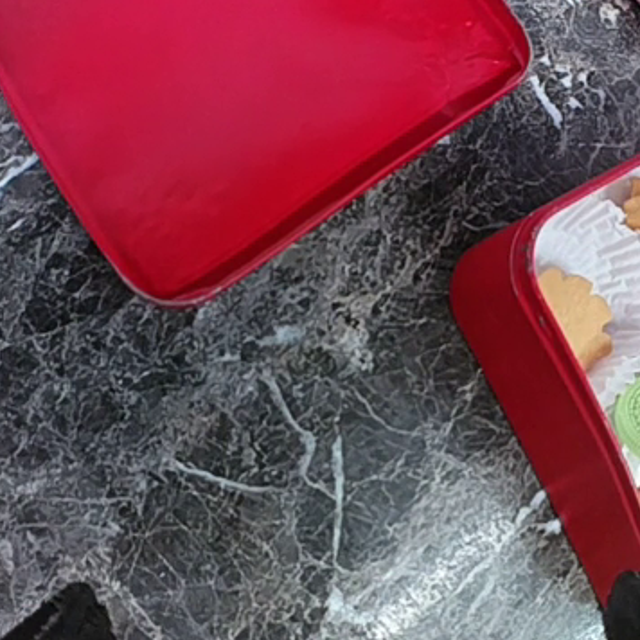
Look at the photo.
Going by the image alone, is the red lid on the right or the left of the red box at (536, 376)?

left

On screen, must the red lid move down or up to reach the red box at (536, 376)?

down

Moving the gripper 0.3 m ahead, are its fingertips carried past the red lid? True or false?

true

